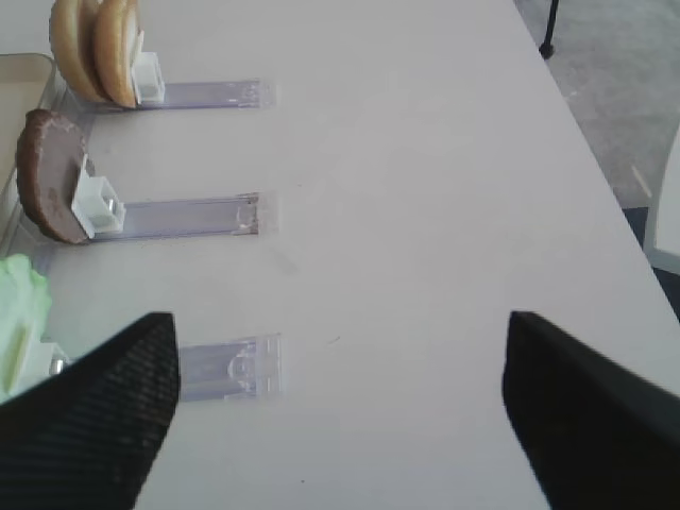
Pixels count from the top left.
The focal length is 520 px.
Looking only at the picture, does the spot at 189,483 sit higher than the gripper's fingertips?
No.
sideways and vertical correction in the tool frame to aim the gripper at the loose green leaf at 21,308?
0.171 m left, 0.070 m down.
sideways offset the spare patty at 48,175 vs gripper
0.182 m left.
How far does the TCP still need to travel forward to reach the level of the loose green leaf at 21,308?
0.144 m.
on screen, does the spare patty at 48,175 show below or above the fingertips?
Above.
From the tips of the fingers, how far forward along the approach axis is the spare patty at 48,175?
0.215 m.
